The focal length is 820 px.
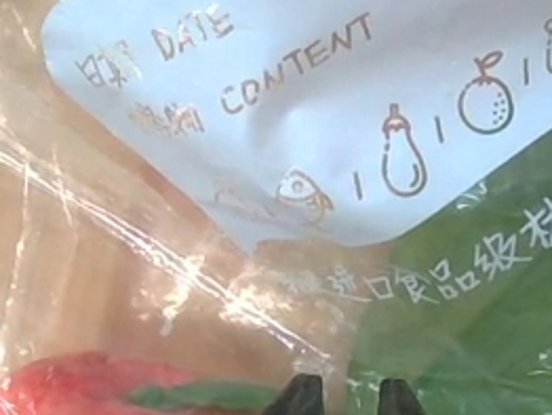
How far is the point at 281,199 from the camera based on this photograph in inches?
4.95

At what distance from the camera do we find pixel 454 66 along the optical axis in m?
0.121

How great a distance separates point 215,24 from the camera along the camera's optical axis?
0.122m

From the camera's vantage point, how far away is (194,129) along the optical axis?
0.125 meters

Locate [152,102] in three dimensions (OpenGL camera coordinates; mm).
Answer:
(-17, 15, -125)

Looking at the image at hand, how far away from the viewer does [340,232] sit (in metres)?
0.126

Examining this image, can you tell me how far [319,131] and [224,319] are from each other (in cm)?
9.6

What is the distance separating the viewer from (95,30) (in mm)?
124

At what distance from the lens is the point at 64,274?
0.219 m

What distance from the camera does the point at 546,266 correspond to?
0.430 feet

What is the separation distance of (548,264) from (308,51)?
0.052m

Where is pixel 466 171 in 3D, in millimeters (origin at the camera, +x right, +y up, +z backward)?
(29, 5, -122)

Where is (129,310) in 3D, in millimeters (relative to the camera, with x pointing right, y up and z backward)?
(-37, -27, -217)

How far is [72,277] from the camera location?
0.219m

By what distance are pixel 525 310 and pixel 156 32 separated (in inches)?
2.93
